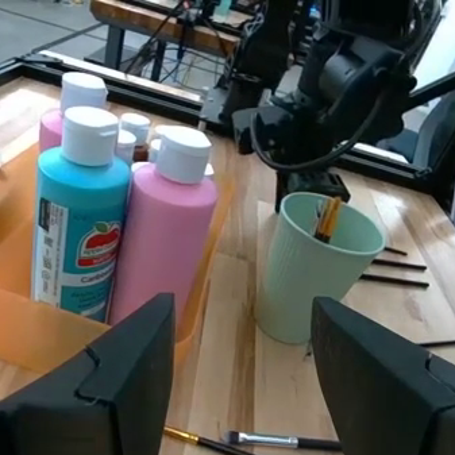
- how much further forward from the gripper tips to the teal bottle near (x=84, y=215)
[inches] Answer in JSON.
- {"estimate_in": 5}
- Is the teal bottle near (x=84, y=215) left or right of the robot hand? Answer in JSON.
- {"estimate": "left"}
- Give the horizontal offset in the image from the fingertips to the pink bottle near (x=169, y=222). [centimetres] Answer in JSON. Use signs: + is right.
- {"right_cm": -3}
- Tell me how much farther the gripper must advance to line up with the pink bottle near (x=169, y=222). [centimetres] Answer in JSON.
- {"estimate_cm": 13}
